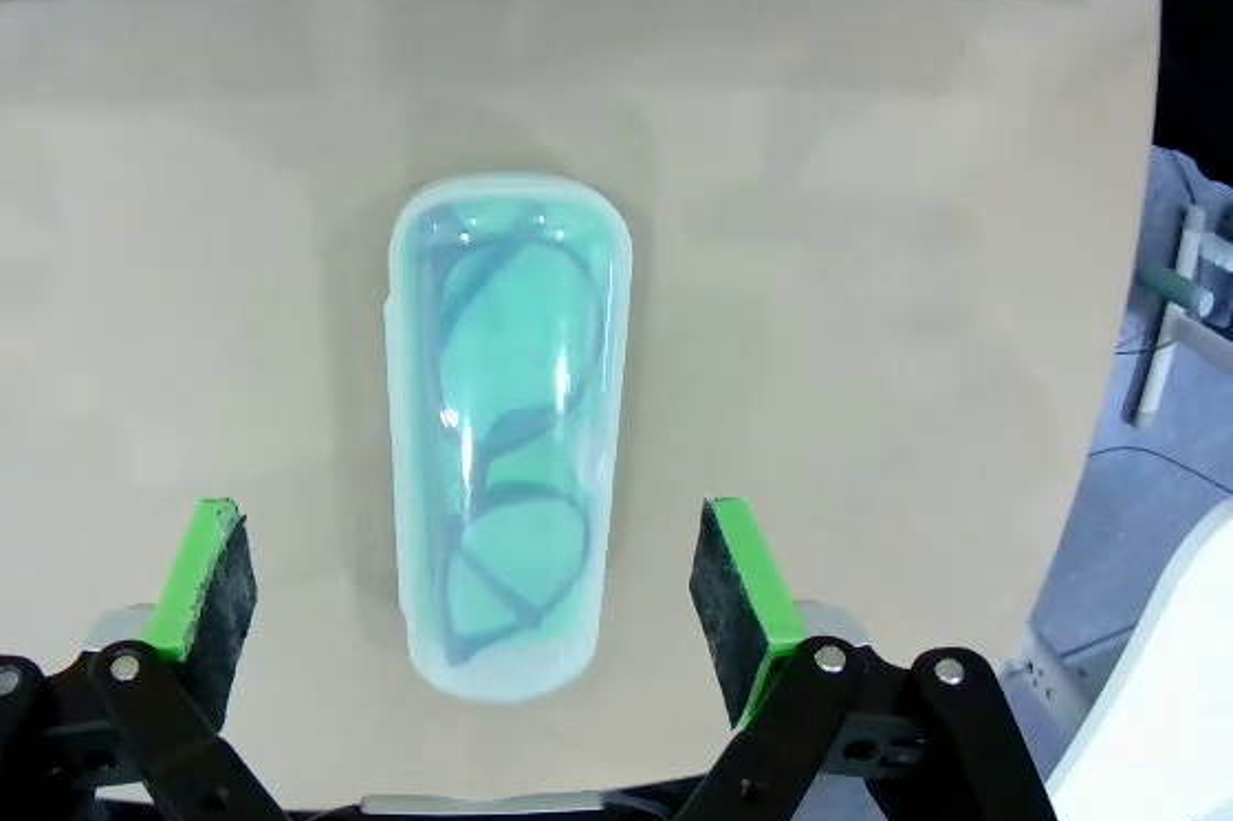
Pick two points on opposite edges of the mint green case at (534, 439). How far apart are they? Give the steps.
True size ≈ 6.3 cm
Endpoints: (392, 430), (614, 445)
Size in the image = sqrt((614 - 392)^2 + (445 - 430)^2) = 223 px
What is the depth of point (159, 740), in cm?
7.7
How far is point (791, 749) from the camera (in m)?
0.080
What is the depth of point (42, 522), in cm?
23.2
